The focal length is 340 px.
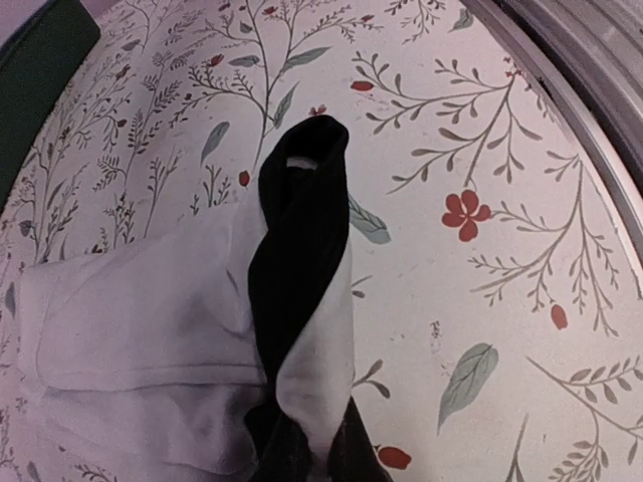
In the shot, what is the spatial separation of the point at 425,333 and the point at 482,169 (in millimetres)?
65

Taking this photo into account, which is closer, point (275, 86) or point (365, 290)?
point (365, 290)

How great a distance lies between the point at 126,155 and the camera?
7.37 inches

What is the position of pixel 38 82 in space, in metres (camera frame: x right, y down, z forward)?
(-0.297, -0.163, 0.253)

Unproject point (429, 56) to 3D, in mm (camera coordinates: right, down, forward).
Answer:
(54, -88, 147)

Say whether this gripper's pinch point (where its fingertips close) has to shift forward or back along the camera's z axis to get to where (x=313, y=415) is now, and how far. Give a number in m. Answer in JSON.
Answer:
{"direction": "back", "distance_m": 0.019}

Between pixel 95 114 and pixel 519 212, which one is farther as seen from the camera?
pixel 95 114

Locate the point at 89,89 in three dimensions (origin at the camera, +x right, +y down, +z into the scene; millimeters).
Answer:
(-217, -139, 255)

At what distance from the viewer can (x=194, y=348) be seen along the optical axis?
0.115 metres

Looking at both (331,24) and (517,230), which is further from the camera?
(331,24)

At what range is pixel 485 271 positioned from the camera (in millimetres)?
105

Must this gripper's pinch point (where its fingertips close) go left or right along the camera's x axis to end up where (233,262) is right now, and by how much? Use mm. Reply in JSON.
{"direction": "left", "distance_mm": 31}

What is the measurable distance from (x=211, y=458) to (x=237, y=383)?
0.103 ft

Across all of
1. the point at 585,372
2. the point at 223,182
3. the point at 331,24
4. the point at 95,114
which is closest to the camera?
the point at 585,372

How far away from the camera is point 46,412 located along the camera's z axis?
11.4 centimetres

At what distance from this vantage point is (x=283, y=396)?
0.255ft

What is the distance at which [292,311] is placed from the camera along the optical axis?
0.277ft

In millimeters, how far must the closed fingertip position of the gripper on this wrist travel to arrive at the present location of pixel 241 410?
28

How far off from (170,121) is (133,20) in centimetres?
24.2

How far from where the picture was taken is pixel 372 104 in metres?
0.144

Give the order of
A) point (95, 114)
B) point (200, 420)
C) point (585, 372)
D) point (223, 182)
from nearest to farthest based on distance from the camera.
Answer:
point (585, 372) → point (200, 420) → point (223, 182) → point (95, 114)

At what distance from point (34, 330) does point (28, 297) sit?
0.022m

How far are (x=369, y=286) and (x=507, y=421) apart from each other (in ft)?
0.215

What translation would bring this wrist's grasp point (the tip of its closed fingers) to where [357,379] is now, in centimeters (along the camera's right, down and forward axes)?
(1.2, -0.6, 1.1)

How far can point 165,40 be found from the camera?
0.238m

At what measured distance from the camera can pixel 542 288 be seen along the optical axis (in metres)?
0.097

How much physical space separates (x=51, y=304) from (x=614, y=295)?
0.769ft
